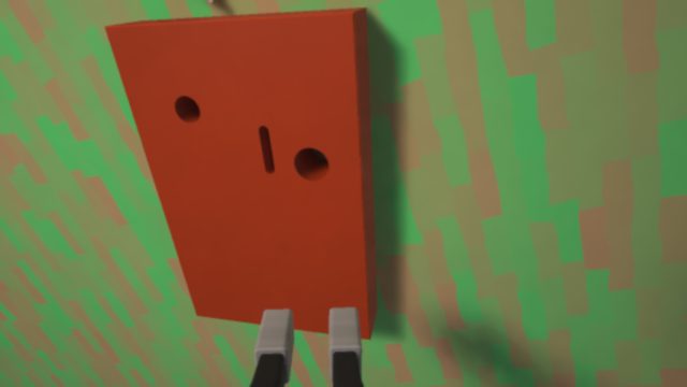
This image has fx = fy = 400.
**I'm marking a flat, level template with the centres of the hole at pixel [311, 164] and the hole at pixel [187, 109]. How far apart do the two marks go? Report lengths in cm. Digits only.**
5.2

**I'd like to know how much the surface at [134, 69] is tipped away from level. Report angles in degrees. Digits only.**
0

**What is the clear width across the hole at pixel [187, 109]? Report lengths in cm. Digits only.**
1.1

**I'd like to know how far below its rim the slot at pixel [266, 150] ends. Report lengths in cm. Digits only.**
0.7

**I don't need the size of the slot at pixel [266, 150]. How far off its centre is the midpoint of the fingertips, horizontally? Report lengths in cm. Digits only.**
4.8

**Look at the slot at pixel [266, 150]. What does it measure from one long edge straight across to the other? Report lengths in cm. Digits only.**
0.4

